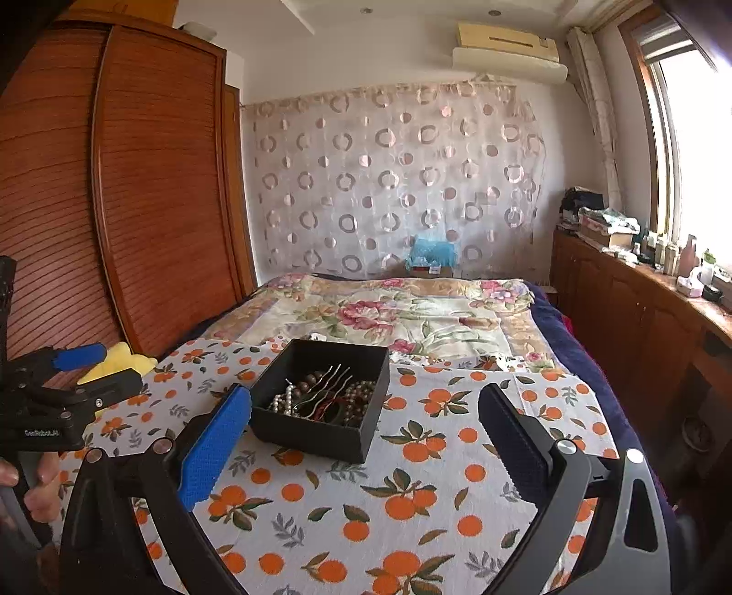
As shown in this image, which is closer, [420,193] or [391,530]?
[391,530]

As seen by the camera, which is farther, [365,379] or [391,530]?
[365,379]

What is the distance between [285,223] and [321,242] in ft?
1.175

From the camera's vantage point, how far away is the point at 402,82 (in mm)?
1584

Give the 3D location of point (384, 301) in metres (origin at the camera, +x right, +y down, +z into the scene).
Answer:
(0.094, -0.035, 1.315)

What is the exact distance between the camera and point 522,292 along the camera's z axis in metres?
1.245

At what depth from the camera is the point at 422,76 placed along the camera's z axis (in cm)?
153.2

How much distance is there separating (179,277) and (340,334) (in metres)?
0.719

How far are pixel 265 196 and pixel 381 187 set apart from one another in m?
0.966

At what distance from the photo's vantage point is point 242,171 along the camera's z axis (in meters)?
2.040

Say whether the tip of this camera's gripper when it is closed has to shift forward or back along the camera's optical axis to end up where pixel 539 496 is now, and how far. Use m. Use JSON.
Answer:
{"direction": "back", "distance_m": 0.075}

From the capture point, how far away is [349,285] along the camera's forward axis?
1.501m

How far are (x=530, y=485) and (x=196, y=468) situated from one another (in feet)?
0.319

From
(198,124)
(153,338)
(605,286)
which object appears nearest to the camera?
(153,338)

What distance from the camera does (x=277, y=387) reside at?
1.044ft

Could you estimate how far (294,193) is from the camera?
6.810ft

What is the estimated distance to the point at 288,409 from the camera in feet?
0.903

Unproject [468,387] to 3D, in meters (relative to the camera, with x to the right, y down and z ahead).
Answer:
(0.130, 0.099, 0.328)

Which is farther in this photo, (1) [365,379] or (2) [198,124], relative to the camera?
(2) [198,124]

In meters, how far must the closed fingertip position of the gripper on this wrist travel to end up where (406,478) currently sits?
0.157

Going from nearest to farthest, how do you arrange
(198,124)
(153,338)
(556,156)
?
(153,338) → (198,124) → (556,156)

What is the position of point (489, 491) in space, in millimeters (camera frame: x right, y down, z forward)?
(112, 164, 196)

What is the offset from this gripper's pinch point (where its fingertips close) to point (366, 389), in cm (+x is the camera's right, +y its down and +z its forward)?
(0.0, 5.7, 18.6)

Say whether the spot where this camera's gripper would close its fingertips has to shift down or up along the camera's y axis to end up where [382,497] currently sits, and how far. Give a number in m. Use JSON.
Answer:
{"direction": "down", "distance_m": 0.130}

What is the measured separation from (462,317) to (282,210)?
1.722m

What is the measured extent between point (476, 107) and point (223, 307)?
6.894 feet

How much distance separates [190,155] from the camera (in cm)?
92.7
